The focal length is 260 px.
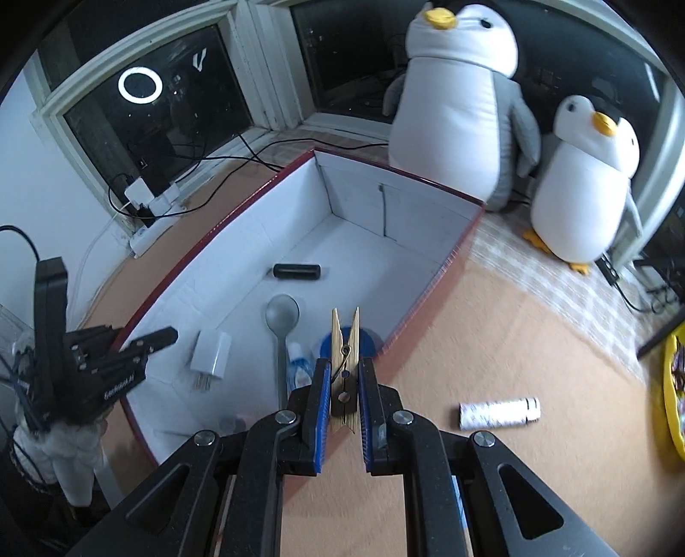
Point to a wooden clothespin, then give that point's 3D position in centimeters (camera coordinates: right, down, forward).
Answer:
[342,347], at (-0.1, 2.3, 11.9)

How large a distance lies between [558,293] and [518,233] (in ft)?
0.316

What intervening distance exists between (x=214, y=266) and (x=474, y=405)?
270mm

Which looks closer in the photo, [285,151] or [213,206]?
[213,206]

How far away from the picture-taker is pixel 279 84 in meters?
0.423

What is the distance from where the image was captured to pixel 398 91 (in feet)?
0.888

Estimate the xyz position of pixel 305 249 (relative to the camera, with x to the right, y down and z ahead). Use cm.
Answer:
(-4.7, -5.8, 31.3)

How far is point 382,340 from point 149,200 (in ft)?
1.567

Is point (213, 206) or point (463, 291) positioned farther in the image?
point (213, 206)

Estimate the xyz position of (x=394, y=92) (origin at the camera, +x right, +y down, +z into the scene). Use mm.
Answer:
(68, -281, 277)

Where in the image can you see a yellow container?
(670, 394)

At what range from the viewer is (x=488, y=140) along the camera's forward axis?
21.6 cm

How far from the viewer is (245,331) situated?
0.888ft

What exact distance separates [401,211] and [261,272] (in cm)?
16.9

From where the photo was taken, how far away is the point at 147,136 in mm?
329

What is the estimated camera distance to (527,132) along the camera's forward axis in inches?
7.61

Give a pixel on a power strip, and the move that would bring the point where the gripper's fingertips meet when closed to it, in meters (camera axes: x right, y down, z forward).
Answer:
[150,234], offset (-0.358, -0.153, 0.251)

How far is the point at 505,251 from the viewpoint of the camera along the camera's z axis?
0.274m

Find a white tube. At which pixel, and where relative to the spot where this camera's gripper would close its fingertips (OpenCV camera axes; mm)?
(498, 412), offset (131, 62, 53)

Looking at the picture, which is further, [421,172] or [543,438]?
[421,172]

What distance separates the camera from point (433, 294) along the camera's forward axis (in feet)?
0.518
